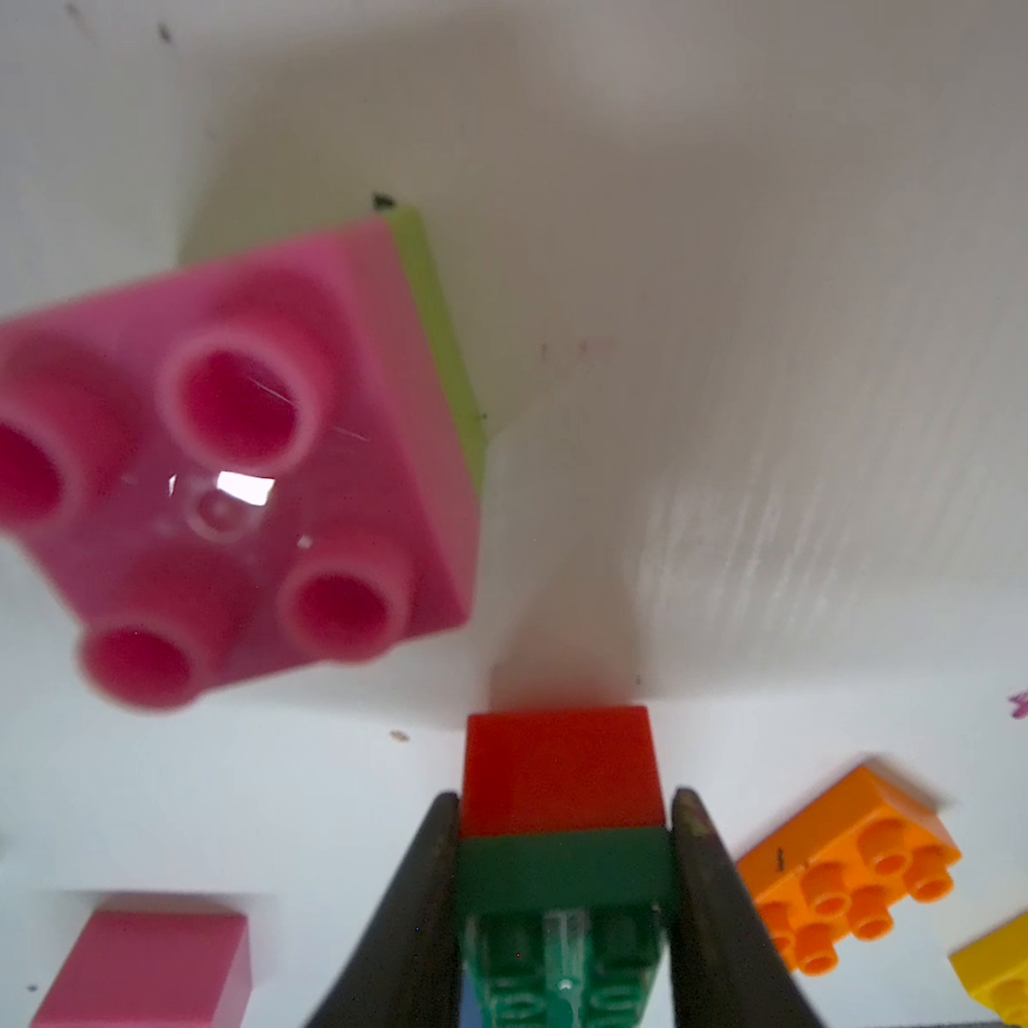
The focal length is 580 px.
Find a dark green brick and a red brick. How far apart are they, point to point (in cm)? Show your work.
Dark green brick: pixel (564, 875), depth ≈ 8.0 cm
Red brick: pixel (559, 768), depth ≈ 9.1 cm
Offset in the image plane ≈ 0.9 cm
Depth offset = 9.1 - 8.0 = 1.1 cm
Distance = √(offset in the image plane² + depth offset²) = √(0.9² + 1.1²) = 1.4 cm
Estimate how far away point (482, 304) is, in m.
0.08
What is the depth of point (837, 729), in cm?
12.9
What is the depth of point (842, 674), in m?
0.12
